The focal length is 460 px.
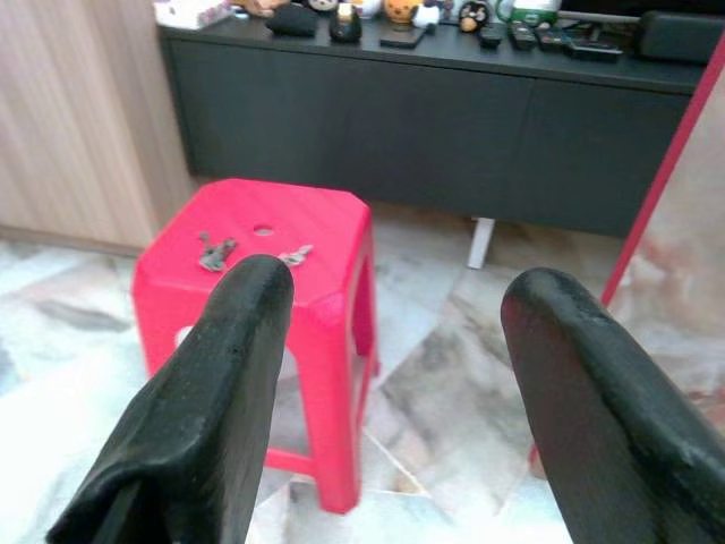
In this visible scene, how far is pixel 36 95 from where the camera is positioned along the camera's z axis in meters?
0.933

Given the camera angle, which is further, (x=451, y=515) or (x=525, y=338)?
(x=451, y=515)

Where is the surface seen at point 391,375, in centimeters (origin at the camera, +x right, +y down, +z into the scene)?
(5.4, 23.3, 100.9)

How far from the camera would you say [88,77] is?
2.902 feet

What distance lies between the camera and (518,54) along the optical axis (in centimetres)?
94.2

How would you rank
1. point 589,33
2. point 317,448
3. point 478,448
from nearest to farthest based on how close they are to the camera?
point 317,448
point 478,448
point 589,33

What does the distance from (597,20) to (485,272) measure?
0.652 metres

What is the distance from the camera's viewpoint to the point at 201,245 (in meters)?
0.598

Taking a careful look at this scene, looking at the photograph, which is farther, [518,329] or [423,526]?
[423,526]

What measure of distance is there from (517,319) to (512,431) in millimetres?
909

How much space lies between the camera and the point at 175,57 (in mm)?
1000

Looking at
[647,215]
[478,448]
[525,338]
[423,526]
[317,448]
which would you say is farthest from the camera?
[478,448]

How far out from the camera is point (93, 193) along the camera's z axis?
1071 millimetres

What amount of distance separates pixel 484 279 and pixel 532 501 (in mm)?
603

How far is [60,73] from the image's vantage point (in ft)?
2.924

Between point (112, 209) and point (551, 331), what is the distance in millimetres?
1203

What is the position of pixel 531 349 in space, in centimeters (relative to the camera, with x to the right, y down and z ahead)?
(3.3, 1.6, 9.2)

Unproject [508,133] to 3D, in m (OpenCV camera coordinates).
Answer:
(0.295, -0.283, 0.963)

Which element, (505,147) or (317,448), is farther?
(505,147)

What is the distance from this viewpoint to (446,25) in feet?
3.645

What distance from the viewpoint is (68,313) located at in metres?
1.092

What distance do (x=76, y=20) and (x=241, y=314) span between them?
1.002 meters

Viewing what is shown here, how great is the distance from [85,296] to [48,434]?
38.3 cm
